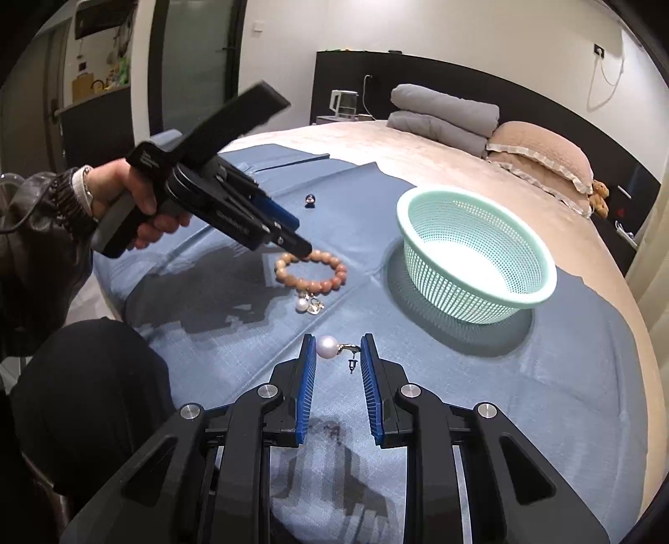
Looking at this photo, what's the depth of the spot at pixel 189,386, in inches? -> Roughly 7.1 inches from the viewpoint.
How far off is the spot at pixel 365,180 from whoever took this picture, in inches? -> Its depth is about 18.6 inches.
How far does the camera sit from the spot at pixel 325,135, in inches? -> Close to 33.9 inches.
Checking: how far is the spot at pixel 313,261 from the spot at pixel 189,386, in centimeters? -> Close to 18.4 centimeters.
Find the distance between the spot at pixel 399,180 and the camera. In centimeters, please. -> 49.9 centimeters, roughly.
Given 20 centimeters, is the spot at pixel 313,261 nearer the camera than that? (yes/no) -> No.
